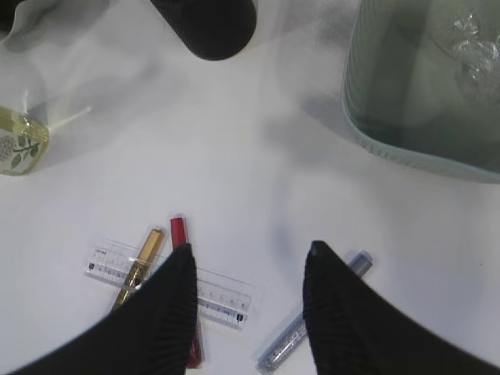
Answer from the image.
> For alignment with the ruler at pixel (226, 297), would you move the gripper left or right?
Left, I think.
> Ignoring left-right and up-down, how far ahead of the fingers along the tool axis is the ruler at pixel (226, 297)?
I'd say 0.169 metres.
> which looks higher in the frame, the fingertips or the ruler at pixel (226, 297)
The fingertips are higher in the frame.
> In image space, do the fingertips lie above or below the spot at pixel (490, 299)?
In the camera image, the fingertips are above the spot at pixel (490, 299).
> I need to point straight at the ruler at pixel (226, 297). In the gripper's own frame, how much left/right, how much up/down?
The gripper should go 0.017 metres left and 0.172 metres down.
